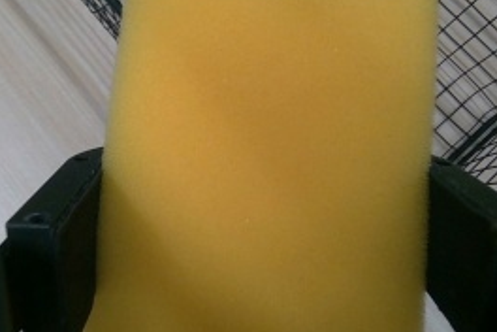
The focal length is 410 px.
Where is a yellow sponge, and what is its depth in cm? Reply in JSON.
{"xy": [268, 146], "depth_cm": 8.2}
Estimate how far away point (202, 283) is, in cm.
8.1
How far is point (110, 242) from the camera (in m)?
0.08
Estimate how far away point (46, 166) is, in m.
0.23
